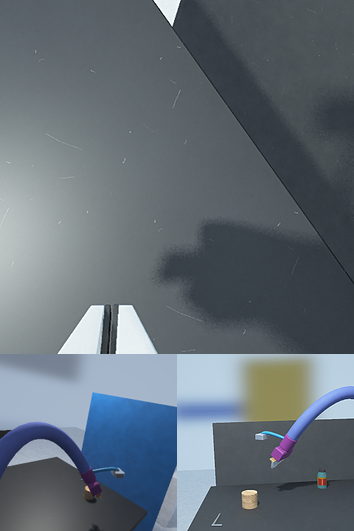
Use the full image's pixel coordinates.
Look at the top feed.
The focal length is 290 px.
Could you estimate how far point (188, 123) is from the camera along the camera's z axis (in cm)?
24.3

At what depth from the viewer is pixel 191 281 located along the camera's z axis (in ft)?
0.778

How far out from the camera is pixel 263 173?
25.3 cm

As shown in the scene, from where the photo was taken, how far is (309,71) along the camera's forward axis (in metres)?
0.481

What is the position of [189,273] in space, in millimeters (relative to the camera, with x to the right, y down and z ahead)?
(9, 79, 237)

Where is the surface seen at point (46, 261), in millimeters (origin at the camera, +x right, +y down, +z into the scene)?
(-103, 68, 215)

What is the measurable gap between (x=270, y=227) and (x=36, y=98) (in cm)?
22.0

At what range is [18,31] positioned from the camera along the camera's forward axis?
0.219 m

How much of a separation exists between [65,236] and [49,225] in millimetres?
16

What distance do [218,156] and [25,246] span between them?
0.173 metres

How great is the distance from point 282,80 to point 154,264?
442 mm

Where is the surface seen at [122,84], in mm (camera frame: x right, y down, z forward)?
(-45, -77, 234)

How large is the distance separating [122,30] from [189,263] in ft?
0.659

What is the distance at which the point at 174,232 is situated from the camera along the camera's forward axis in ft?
0.775

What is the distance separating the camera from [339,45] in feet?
1.356

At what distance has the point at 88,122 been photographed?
0.744 feet

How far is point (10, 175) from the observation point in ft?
0.697
